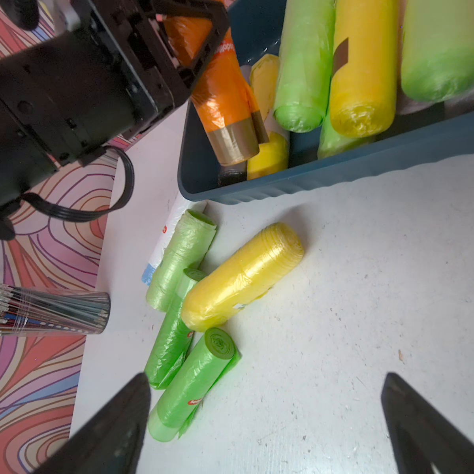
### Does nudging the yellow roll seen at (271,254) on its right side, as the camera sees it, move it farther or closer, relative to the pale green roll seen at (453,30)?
farther

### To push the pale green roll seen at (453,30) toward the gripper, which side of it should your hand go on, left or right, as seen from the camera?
right

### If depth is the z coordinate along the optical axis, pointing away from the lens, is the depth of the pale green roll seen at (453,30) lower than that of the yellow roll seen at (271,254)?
yes

